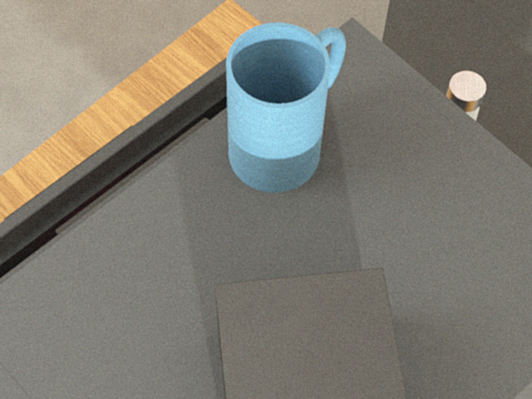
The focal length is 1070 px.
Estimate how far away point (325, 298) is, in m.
0.633
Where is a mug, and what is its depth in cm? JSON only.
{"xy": [279, 76], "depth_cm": 73.3}
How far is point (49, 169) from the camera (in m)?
1.107
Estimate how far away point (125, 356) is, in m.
0.690
